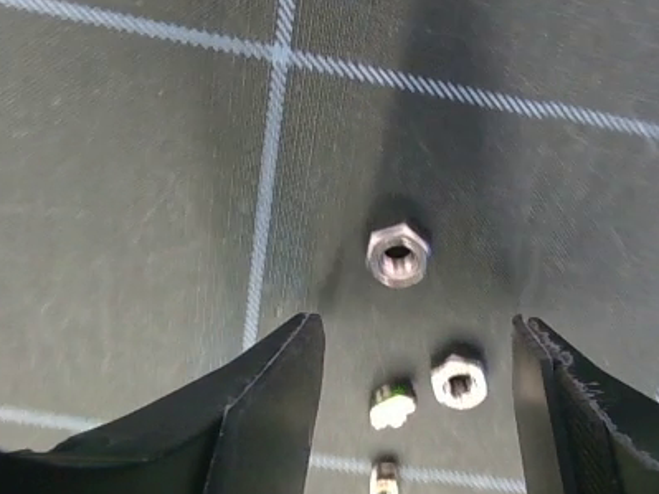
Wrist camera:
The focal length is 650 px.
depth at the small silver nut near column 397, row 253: 0.15 metres.
